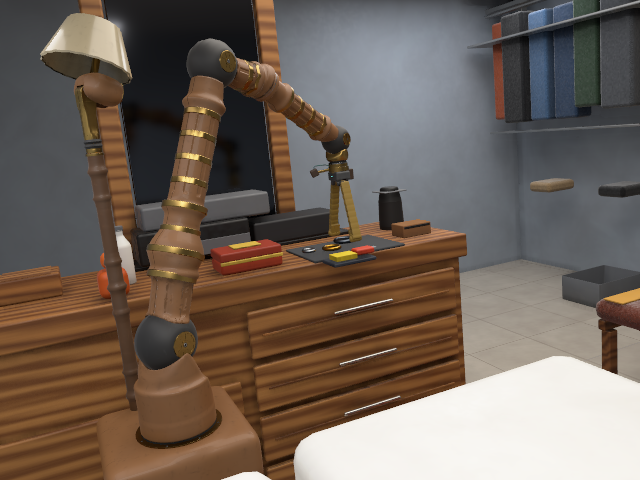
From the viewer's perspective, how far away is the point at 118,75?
1510 millimetres

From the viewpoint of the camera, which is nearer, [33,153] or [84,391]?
[84,391]

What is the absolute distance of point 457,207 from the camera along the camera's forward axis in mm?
5217

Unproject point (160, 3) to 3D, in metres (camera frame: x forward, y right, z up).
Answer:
(2.258, -0.617, 0.915)

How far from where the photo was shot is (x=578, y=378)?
118.8 cm

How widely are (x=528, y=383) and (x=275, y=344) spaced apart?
0.985 metres

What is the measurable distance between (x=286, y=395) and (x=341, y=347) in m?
0.256

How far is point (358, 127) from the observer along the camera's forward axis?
471.3cm

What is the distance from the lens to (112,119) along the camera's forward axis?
7.303ft

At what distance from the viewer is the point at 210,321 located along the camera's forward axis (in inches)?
75.02

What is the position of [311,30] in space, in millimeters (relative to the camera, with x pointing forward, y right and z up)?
(4445, -65, 1596)

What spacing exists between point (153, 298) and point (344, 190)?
765mm

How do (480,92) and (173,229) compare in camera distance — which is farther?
(480,92)

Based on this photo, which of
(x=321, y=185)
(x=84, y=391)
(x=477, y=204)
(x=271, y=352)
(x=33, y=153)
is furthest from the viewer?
(x=477, y=204)

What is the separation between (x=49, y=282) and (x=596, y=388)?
5.269 ft

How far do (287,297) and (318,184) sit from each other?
8.867 ft

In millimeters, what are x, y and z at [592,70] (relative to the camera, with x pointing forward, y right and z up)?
(3964, 1851, 1152)

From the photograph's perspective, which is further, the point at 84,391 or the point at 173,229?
the point at 84,391

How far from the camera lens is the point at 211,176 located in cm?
242.5

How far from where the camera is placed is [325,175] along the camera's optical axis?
15.246 ft

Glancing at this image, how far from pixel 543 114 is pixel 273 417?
11.222 ft

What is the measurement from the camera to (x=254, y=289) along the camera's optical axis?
6.342ft

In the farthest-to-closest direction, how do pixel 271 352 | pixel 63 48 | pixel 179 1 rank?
pixel 179 1 → pixel 271 352 → pixel 63 48
